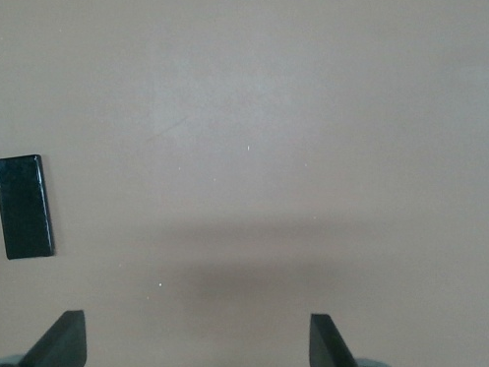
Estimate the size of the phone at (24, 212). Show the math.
True size ≈ 15.8 cm
Edge pixels: (16, 156), (31, 257)
Size in the image = √((31 − 16)² + (257 − 156)²) = 102 px
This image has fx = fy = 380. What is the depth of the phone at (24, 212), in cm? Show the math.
Depth = focal length × true size ÷ size in the image = 380 × 15.8 ÷ 102 = 58.9 cm
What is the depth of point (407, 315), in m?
0.59
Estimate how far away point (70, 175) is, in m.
0.58
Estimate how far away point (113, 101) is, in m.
0.57
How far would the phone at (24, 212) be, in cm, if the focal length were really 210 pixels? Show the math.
Depth = focal length × true size ÷ size in the image = 210 × 15.8 ÷ 102 = 32.5 cm
